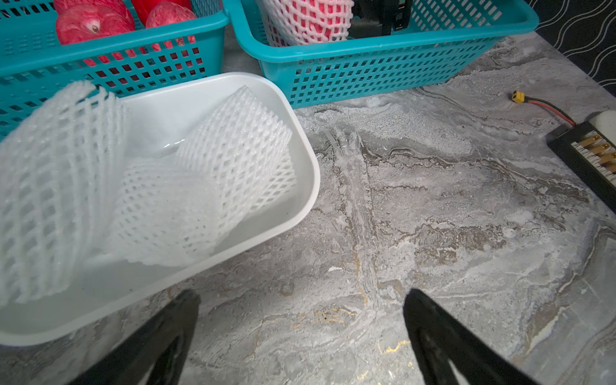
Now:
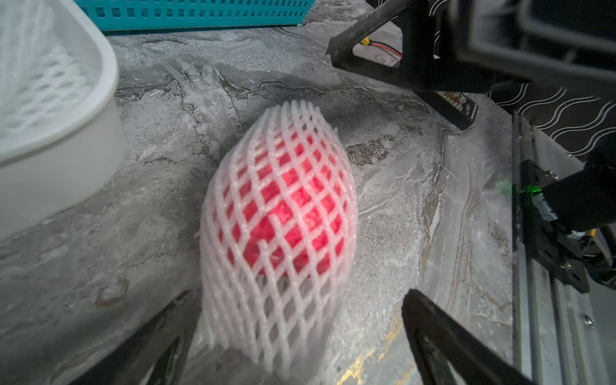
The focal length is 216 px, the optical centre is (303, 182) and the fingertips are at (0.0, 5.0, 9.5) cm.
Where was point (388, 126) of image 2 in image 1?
[517, 211]
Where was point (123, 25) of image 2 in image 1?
[308, 102]
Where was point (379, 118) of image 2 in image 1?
[507, 200]
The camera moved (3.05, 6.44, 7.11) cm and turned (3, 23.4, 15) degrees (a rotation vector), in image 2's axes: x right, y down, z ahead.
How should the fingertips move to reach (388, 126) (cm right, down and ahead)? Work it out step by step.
In image 1: (517, 211)
Lens distortion: small, but non-square pixels can throw off triangulation
Depth ≈ 28.0 cm
Right of the camera ≈ 11.0 cm
Down from the camera ≈ -6.8 cm
From the fingertips = (right, down, depth) - fingertips = (11.0, -6.8, 28.0) - (0.0, 5.0, 9.5) = (11.0, -11.8, 18.5) cm
Would closing now pinch that exact spot? no
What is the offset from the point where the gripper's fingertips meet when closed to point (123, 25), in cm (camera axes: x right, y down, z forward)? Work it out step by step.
In image 1: (308, 102)
Lens distortion: small
With the camera's turn undone = (308, 102) rotated by (-3, -23.4, -15) degrees = (195, 121)
Shift in y = 121 - 25 = 96 px
Pixels from centre = 121 - 182 = -61 px
Depth = (focal length · move down - pixels from centre · move ahead) / shift = (216 · 6.44 - (-61) · 7.11) / 96 = (1391.04 - (-433.71)) / 96 = 1824.75 / 96 = 19.0 cm
Right of the camera ≈ -15.9 cm
Down from the camera ≈ -12.9 cm
From the fingertips = (right, down, depth) - fingertips = (-15.9, -12.9, 19.0) - (0.0, 5.0, 9.5) = (-15.9, -17.9, 9.5) cm
Would closing now pinch that exact spot? no
